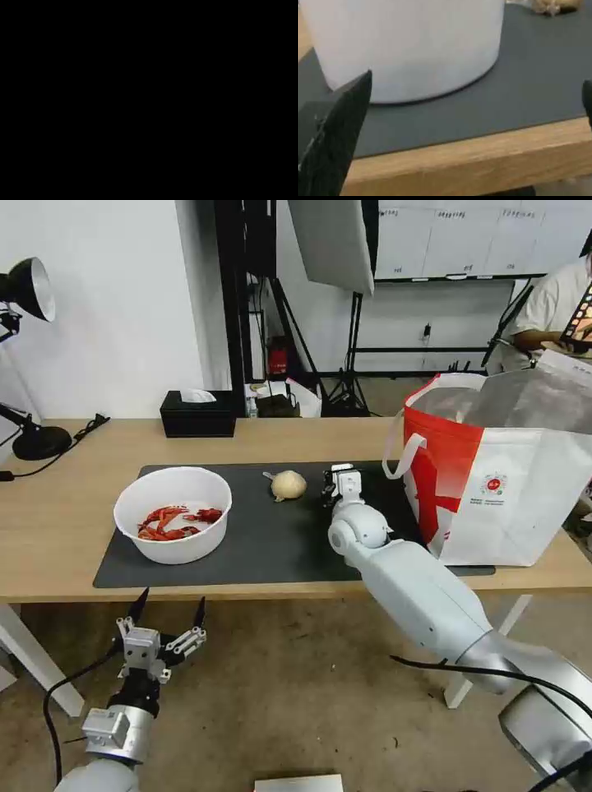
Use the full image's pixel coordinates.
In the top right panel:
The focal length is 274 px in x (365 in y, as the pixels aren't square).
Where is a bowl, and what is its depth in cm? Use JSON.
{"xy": [401, 17], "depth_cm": 20.0}
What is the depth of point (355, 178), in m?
0.184
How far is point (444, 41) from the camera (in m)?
0.217
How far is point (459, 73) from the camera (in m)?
0.239
